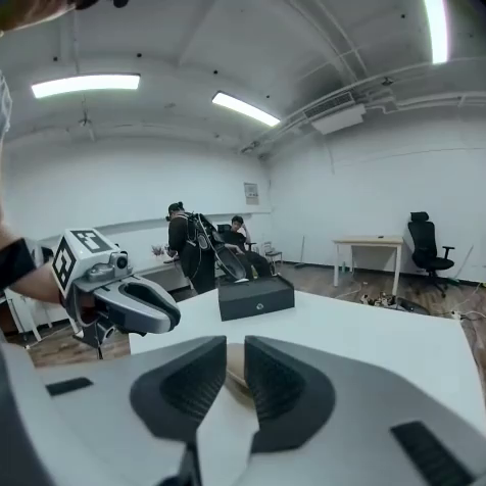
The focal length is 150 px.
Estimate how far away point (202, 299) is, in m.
0.658
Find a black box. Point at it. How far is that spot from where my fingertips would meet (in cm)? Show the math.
Where the fingertips would meet: at (223, 331), depth ≈ 10.7 cm
Black box: at (259, 296), depth ≈ 47.1 cm
Forward = object depth - fingertip depth = 47.1 - 10.7 = 36.4 cm
Right of the fingertips ≈ 9.1 cm
Down from the fingertips ≈ 6.6 cm
Total distance = sqrt(forward^2 + right^2 + down^2) = sqrt(36.4^2 + 9.1^2 + 6.6^2) = 38.1 cm
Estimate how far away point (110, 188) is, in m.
2.052
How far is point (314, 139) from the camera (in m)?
2.714
